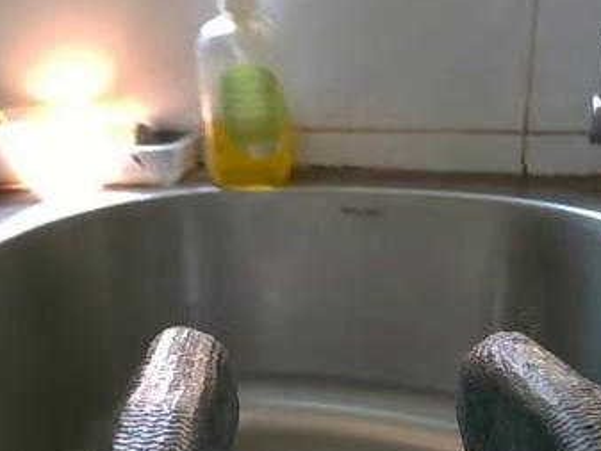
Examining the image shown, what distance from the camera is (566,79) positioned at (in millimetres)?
543

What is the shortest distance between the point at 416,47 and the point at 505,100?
0.079m

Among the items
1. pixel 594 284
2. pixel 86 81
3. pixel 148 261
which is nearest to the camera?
pixel 594 284

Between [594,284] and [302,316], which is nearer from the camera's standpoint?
[594,284]

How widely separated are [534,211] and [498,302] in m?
0.070

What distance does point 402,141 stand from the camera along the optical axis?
59.4 cm

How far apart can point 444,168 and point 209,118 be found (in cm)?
19.1

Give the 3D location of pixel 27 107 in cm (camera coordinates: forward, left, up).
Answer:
(70.2, 26.2, 11.2)

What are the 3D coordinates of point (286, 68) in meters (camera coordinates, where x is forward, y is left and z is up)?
(0.603, 0.012, 0.126)

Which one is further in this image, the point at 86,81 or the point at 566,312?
the point at 86,81

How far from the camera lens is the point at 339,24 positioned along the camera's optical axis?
0.584 meters

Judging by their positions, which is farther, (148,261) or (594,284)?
(148,261)

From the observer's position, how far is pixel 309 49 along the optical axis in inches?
23.55

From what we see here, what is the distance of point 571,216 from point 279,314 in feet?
0.778

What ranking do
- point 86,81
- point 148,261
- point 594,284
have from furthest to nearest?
point 86,81
point 148,261
point 594,284

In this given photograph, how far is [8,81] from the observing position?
0.703m

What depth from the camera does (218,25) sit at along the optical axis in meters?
0.559

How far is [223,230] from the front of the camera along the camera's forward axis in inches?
22.79

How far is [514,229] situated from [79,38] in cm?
41.6

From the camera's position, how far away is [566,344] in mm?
484

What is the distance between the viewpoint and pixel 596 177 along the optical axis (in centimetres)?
55.1

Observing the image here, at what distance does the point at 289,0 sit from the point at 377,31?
0.075 meters

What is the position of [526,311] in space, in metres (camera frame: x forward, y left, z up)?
(0.508, -0.159, -0.061)
